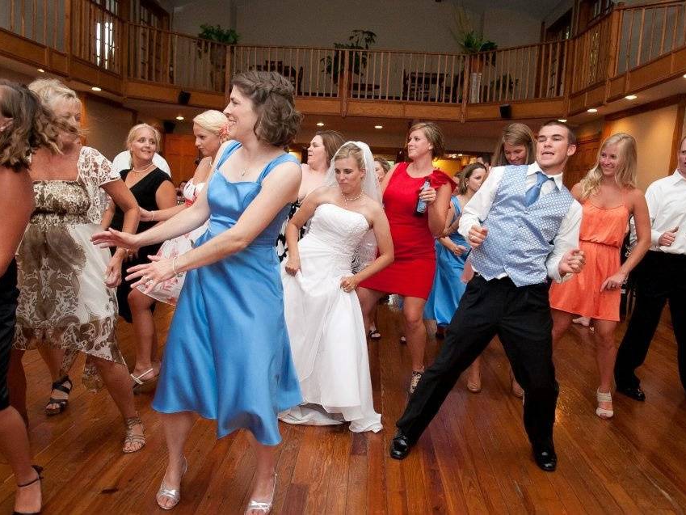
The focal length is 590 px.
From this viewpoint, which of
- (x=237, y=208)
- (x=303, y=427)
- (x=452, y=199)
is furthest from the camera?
(x=452, y=199)

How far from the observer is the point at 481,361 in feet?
14.8

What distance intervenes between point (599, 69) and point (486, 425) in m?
8.16

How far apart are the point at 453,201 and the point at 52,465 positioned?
3.66m

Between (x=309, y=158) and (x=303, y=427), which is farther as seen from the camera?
(x=309, y=158)

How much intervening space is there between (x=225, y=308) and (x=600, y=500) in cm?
175

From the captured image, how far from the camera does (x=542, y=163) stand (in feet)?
8.24

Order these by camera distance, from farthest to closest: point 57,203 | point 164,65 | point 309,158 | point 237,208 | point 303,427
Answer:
point 164,65, point 309,158, point 303,427, point 57,203, point 237,208

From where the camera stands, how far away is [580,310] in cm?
333

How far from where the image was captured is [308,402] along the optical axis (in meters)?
3.12

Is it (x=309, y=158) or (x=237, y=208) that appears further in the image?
(x=309, y=158)

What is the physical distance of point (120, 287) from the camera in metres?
3.51

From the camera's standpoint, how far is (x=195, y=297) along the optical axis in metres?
2.02

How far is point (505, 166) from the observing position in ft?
8.54

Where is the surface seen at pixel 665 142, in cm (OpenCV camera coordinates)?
(471, -168, 854)

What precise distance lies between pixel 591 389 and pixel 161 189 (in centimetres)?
306

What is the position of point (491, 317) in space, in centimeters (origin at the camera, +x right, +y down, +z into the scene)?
(65, 26, 256)

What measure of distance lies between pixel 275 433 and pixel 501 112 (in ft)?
33.7

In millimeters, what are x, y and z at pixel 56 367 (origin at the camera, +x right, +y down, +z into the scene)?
(-1476, 567, 3026)

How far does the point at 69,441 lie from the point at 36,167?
1.25 m

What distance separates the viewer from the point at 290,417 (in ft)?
10.1

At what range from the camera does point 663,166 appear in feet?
28.1

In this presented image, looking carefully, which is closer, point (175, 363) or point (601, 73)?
point (175, 363)
